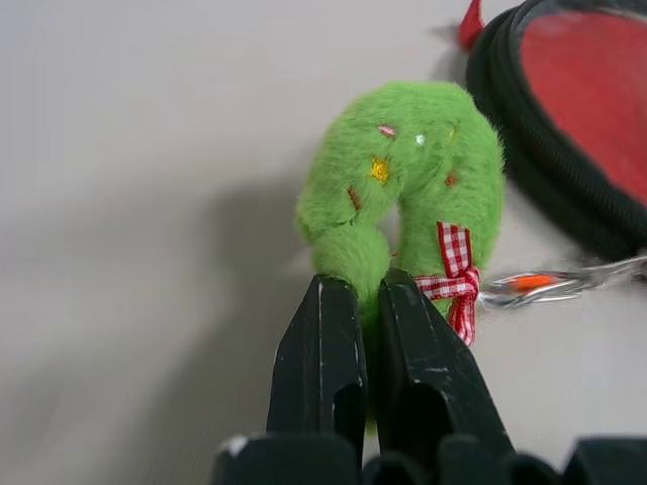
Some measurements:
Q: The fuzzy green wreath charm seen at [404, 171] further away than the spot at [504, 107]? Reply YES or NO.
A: NO
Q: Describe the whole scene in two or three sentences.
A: A dark gripper is holding or touching a fuzzy green curved plush item with small coloured stitches and a red and white checked bow. A round red item with a black edge is partly in view at the upper right, and a shiny clear or silvery item with an orange part lies below it. Everything is over a plain pale grey surface.
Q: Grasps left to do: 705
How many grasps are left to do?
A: 705 grasps
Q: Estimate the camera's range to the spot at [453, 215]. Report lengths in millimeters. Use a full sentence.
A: The spot at [453, 215] lies at roughly 103 mm from the camera.
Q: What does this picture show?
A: It shows the dark jaws of a gripper at a curved green plush item, with a few other things to the right on a pale surface.
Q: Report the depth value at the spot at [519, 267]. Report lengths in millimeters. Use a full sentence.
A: The camera sees the spot at [519, 267] at a depth of 135 mm.
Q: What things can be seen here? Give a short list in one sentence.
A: A fuzzy green plush item with a checked bow, a red and black round item, a shiny item with an orange part, and a dark gripper.
